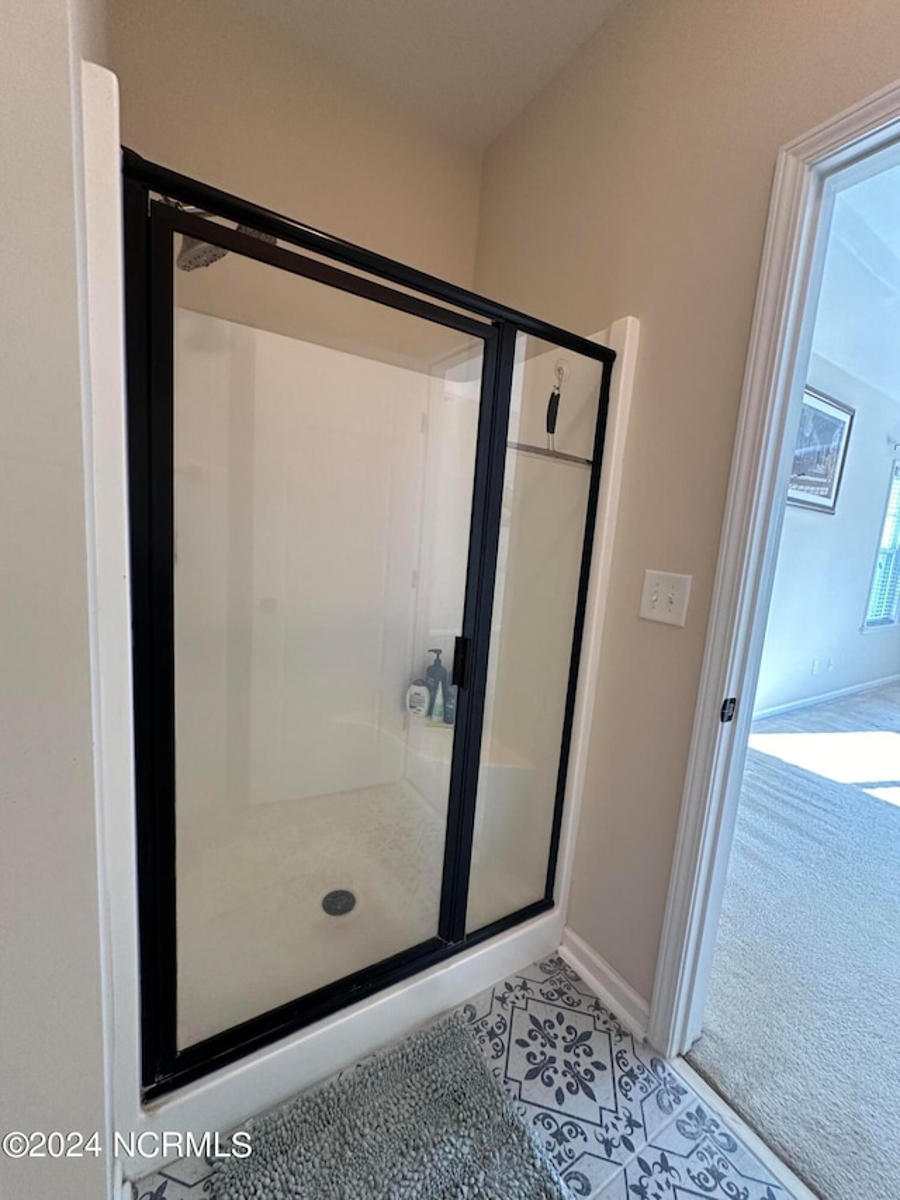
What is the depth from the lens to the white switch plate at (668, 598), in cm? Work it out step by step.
Edge pixels: (669, 572), (661, 624)
Real size across the view ≈ 13.4 cm
Apparent size = √((669 − 661)² + (624 − 572)²) = 53 px
Focal length ≈ 500 px
Depth = focal length × real size / apparent size = 500 × 13.4 / 53 = 126.4 cm
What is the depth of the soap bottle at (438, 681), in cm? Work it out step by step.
Edge pixels: (434, 648), (434, 717)
Real size across the view ≈ 28.3 cm
Apparent size = 717 − 648 = 69 px
Depth = focal length × real size / apparent size = 500 × 28.3 / 69 = 205.1 cm
